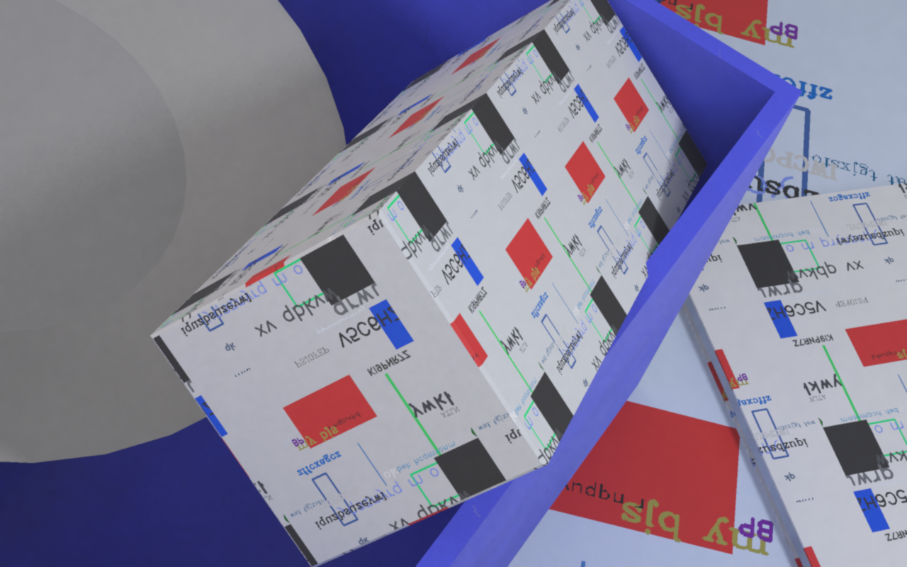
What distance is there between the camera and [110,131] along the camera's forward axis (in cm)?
56.4

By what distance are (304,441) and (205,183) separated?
0.145m

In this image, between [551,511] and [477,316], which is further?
[551,511]

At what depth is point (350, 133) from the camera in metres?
0.695

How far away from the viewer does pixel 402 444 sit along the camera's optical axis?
0.435 metres

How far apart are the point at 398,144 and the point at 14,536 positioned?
0.214 m

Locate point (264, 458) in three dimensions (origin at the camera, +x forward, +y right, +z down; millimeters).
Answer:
(449, -45, 42)

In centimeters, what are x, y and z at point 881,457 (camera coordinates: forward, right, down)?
(70.2, 16.1, 6.5)

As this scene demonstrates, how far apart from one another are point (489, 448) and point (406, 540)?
224 mm

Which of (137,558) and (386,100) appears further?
(386,100)

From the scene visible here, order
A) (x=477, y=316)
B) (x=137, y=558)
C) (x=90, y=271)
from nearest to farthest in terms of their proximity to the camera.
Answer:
1. (x=477, y=316)
2. (x=90, y=271)
3. (x=137, y=558)

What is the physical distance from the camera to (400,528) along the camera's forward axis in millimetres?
445

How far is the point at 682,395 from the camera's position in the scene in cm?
71.0

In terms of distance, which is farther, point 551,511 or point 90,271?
point 551,511

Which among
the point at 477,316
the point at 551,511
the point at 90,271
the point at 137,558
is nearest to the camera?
the point at 477,316

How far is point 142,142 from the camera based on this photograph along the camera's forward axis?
566 millimetres

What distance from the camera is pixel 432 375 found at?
0.425 metres

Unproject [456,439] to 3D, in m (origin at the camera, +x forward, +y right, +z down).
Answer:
(0.430, 0.001, 0.036)

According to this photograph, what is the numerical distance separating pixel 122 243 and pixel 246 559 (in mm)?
136

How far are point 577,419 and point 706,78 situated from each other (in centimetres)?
12.0

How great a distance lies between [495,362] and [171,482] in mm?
242

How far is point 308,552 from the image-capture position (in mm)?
456

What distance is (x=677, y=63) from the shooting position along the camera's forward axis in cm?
58.5
